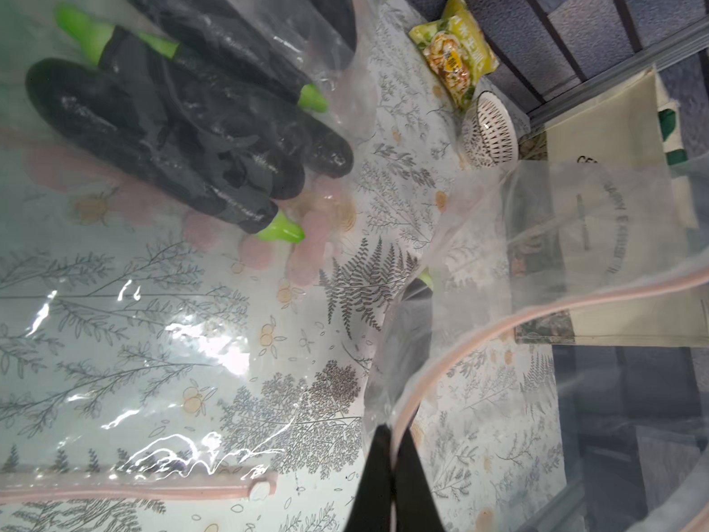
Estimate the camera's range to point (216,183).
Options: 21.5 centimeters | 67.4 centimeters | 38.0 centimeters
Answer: 21.5 centimeters
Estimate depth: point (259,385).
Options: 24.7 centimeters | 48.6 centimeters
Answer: 24.7 centimeters
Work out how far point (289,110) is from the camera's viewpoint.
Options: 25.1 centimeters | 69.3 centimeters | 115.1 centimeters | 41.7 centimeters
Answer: 25.1 centimeters
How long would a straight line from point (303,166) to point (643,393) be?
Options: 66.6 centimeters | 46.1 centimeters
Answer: 66.6 centimeters
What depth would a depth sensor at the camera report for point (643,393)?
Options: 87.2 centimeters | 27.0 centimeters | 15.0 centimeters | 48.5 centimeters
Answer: 48.5 centimeters
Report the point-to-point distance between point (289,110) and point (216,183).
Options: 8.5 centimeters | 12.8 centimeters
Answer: 8.5 centimeters
